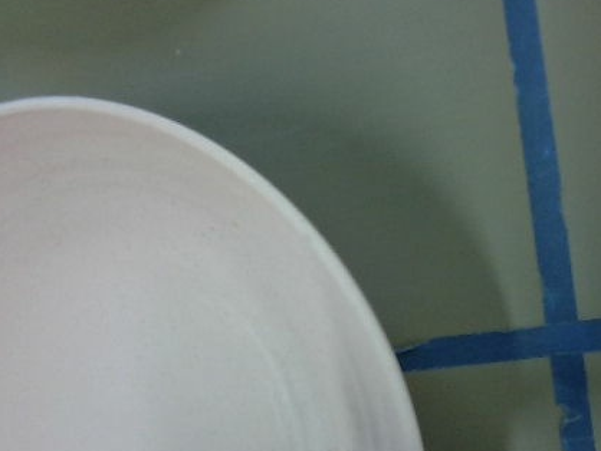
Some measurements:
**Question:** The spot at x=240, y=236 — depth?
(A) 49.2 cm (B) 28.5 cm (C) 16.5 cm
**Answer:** (C) 16.5 cm

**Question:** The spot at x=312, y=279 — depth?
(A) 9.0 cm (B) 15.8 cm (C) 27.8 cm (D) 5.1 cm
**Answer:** (B) 15.8 cm

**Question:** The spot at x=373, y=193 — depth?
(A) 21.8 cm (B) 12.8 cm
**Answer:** (A) 21.8 cm

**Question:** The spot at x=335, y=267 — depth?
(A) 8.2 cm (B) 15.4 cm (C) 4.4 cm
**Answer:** (B) 15.4 cm

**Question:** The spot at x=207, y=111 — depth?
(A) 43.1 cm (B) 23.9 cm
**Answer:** (B) 23.9 cm

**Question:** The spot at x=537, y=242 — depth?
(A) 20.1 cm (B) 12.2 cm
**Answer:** (A) 20.1 cm

